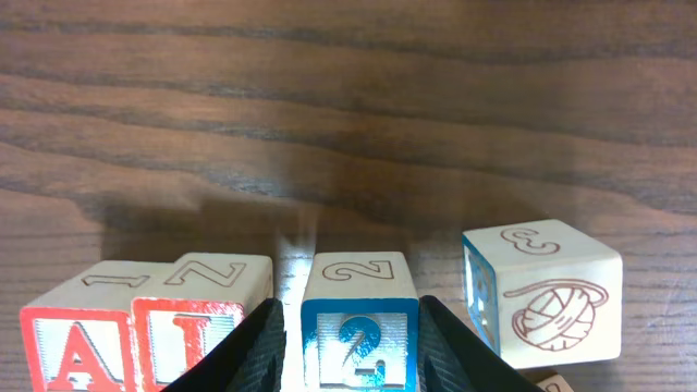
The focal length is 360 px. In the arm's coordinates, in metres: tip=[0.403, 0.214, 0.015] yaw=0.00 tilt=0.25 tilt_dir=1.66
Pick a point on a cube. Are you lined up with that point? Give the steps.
Cube: pixel (359, 310)
Where the gripper would land: (344, 324)
Gap right in the image ≈ 0.004 m
Gap up in the image ≈ 0.008 m
Image right, in the arm's axes = (cos(yaw), sin(yaw)) = (cos(0.00), sin(0.00)) = (1.000, 0.000)
Image up, in the arm's axes = (-sin(yaw), cos(yaw)) = (0.000, 1.000)
Move = gap right × image right + gap up × image up = 0.004 × (1.000, 0.000) + 0.008 × (0.000, 1.000) = (0.004, 0.008) m
Goal = tip + move = (0.403, 0.214) + (0.004, 0.008) = (0.407, 0.222) m
Length of the move = √(0.004² + 0.008²) = 0.009 m
Lined up (within 0.02 m)? 0.009 < 0.02, so yes
